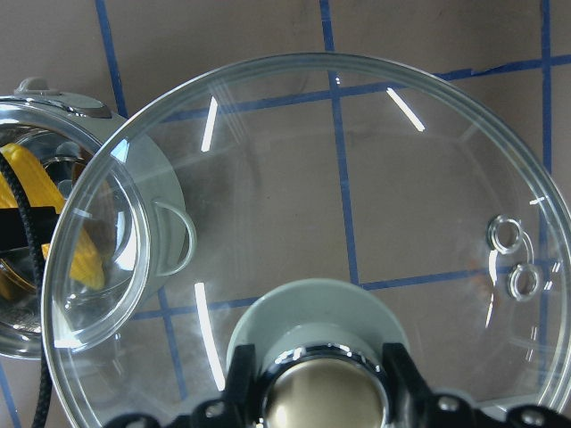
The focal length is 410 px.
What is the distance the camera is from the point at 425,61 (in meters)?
0.46

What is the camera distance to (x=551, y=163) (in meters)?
0.48

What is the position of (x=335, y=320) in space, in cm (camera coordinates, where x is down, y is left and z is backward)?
(4.0, -1.6, -15.0)

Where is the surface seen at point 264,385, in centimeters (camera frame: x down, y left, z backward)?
(5.4, 0.8, -12.8)

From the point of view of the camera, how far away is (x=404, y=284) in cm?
51.3

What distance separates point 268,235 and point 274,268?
42 millimetres

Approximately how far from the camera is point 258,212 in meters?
0.48

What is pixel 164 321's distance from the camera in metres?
0.45

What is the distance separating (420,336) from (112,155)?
1.426ft

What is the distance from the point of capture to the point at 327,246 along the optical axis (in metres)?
0.50

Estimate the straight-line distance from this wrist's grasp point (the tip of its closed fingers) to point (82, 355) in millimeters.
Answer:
119

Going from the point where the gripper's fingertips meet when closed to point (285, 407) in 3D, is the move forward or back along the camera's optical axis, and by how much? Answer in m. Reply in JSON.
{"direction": "back", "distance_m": 0.037}

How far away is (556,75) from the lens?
458mm

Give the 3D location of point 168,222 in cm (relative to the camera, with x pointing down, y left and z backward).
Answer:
(1.0, 11.1, -37.3)

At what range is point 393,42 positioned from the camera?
1.484 feet

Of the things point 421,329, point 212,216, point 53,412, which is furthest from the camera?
point 53,412

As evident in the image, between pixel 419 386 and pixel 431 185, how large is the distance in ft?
1.27

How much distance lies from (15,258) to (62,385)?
33.6 cm

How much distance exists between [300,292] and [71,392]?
12.3 cm

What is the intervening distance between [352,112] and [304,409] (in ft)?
1.24

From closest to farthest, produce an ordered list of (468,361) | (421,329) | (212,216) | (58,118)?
(58,118)
(212,216)
(468,361)
(421,329)

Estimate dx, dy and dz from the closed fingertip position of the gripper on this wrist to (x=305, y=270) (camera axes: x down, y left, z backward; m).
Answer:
(0.013, -0.007, -0.347)

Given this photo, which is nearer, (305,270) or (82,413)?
(82,413)

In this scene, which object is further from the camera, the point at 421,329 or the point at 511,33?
the point at 421,329

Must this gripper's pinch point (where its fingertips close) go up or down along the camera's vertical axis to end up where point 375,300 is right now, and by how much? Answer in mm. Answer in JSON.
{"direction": "up", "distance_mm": 27}

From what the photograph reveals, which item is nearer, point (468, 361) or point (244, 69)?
point (244, 69)

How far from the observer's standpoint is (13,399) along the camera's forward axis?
552 millimetres
